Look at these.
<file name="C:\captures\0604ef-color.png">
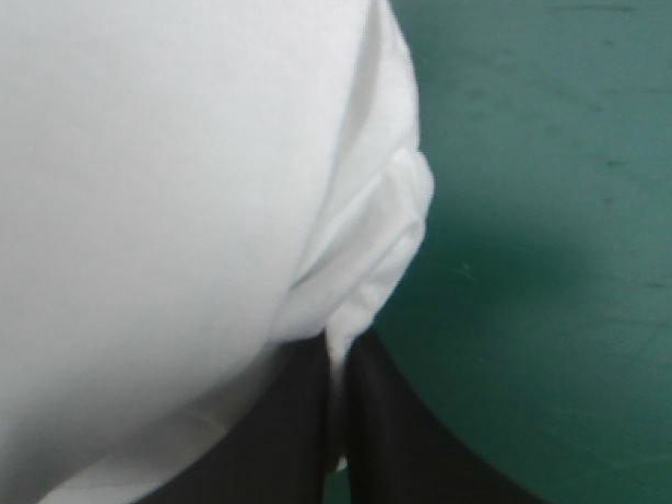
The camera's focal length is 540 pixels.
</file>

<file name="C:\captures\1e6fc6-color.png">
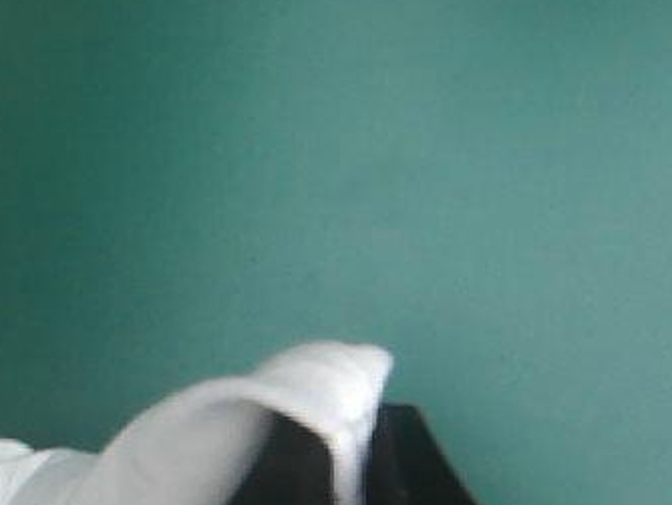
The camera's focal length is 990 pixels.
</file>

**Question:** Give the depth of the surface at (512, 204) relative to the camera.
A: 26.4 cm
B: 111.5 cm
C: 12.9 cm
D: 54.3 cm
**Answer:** A: 26.4 cm

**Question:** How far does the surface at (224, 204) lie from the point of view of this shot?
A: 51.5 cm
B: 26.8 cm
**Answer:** B: 26.8 cm

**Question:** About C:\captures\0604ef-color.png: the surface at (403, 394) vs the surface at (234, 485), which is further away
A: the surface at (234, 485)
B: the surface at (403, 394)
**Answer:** B: the surface at (403, 394)

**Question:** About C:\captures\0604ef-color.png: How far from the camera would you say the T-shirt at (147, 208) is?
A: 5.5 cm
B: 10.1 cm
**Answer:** B: 10.1 cm

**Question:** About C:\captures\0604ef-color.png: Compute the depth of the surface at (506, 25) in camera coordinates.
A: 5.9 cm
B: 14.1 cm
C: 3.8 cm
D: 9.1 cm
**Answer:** D: 9.1 cm

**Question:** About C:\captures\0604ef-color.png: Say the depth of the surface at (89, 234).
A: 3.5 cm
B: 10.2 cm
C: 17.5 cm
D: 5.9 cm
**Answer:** B: 10.2 cm

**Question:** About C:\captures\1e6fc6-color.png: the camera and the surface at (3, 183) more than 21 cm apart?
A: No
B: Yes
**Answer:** B: Yes

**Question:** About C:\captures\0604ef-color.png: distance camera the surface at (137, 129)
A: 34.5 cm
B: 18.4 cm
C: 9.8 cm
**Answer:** C: 9.8 cm

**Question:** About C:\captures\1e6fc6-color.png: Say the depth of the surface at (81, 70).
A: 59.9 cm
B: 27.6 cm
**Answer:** B: 27.6 cm

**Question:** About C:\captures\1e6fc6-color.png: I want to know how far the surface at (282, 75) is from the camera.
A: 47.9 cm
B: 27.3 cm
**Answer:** B: 27.3 cm

